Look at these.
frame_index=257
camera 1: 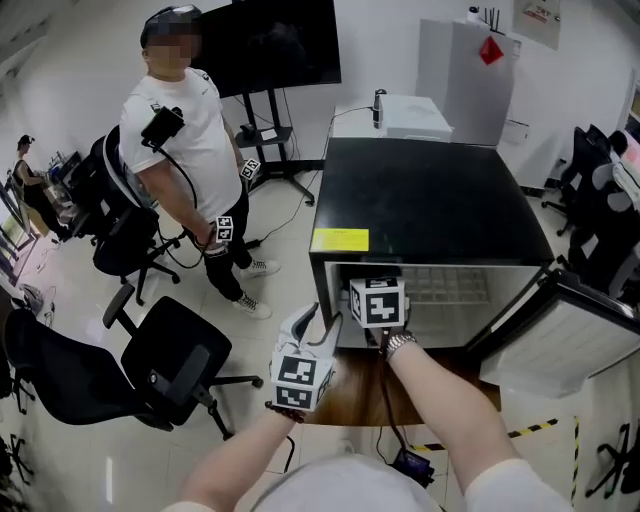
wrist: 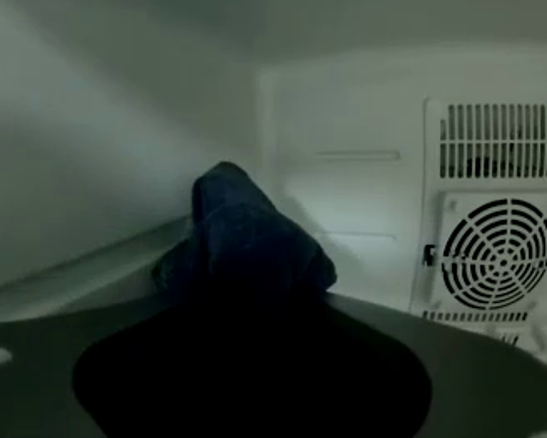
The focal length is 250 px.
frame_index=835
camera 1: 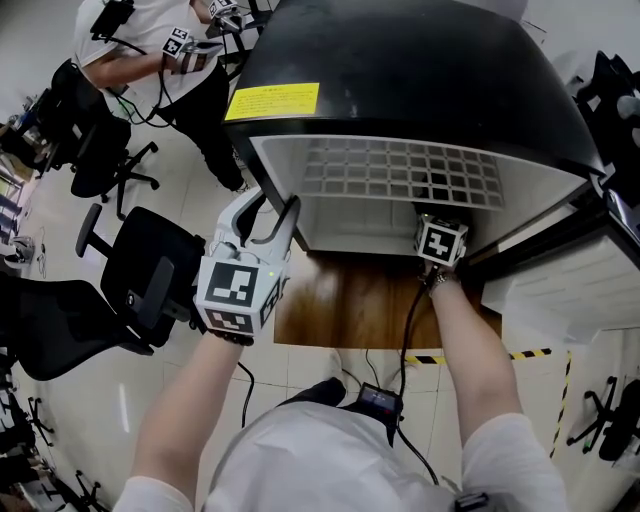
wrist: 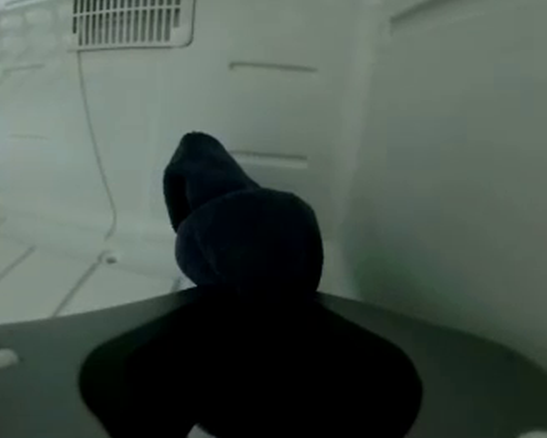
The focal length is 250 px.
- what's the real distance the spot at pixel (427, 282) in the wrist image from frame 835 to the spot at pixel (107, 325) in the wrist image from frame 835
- 0.116 meters
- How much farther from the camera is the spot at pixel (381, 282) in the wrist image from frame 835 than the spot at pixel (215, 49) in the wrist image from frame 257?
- 0.021 meters
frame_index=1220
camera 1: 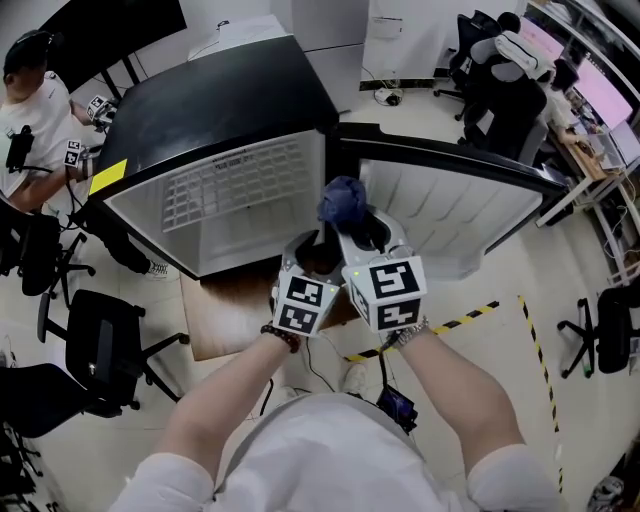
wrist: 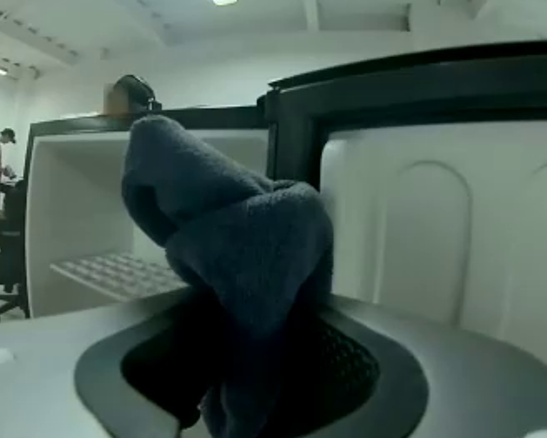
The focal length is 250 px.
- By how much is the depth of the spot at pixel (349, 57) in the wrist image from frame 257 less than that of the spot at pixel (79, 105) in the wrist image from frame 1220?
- 2.535 meters
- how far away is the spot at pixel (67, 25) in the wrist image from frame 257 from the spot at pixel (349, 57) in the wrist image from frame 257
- 0.155 meters
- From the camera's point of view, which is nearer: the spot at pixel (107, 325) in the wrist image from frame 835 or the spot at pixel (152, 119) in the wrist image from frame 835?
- The spot at pixel (107, 325) in the wrist image from frame 835
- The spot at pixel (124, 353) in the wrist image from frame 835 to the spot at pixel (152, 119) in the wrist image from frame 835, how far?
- 0.151 meters
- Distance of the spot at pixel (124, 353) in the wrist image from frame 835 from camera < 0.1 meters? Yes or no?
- Yes
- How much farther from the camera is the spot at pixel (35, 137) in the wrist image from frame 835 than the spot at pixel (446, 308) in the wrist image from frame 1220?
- 0.049 meters
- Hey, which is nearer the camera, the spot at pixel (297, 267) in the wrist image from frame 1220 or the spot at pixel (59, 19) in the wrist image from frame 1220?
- The spot at pixel (297, 267) in the wrist image from frame 1220
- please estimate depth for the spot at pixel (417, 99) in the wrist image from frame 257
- 0.137 meters
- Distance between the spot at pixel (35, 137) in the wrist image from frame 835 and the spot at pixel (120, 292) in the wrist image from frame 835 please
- 0.154 meters
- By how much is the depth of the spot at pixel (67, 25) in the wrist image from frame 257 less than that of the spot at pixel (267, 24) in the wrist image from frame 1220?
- 2.069 meters
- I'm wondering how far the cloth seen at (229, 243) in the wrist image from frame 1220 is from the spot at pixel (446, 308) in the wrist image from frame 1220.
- 0.103 meters
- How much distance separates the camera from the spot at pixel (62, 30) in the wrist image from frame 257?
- 0.050 meters
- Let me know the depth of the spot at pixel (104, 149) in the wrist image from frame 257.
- 0.079 meters
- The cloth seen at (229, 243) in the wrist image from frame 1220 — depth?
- 0.084 meters
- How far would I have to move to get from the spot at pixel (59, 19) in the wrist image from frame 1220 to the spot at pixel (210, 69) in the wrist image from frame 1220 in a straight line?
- 2.101 meters
